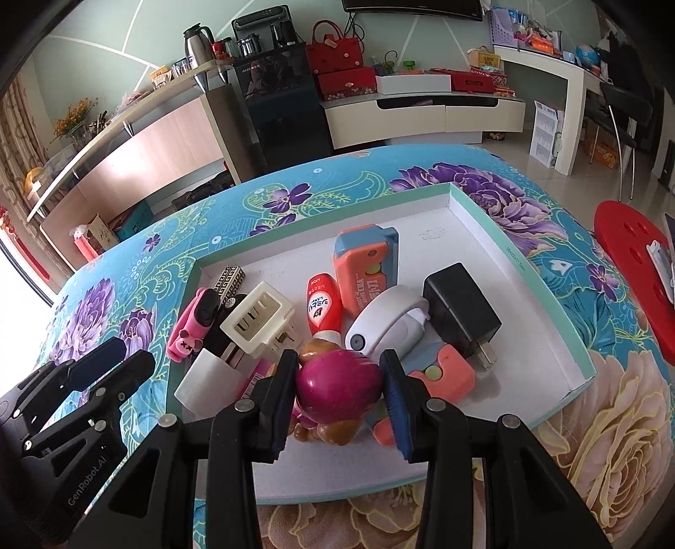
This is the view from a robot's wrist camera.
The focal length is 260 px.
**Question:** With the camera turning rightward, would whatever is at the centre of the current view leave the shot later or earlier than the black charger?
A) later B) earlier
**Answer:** B

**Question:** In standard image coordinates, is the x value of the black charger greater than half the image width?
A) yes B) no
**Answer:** A

